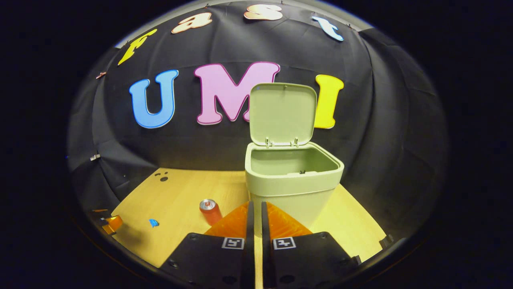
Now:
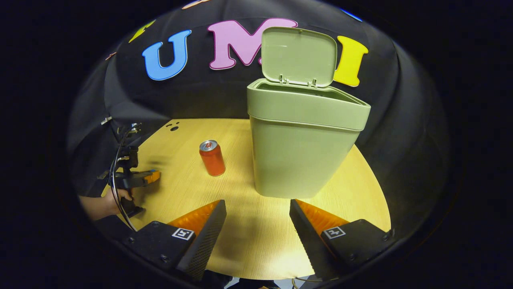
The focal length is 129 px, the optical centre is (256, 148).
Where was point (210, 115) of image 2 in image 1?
[198, 167]
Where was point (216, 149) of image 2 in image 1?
[215, 208]
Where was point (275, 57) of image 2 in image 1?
[262, 119]
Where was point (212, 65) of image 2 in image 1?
[199, 119]
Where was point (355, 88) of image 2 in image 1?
[331, 129]
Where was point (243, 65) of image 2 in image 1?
[229, 120]
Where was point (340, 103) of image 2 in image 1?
[318, 175]
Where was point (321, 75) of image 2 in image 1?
[302, 132]
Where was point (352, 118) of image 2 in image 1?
[328, 181]
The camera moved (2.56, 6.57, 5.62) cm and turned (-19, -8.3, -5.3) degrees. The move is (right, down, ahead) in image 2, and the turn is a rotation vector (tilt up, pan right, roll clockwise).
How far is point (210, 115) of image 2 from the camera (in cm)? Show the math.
Same point in image 1: (198, 167)
Lens distortion: too large to triangulate
Depth by eye ≈ 65.8 cm
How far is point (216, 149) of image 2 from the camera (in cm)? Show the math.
Same point in image 1: (215, 208)
Lens distortion: too large to triangulate
Depth by eye ≈ 34.3 cm
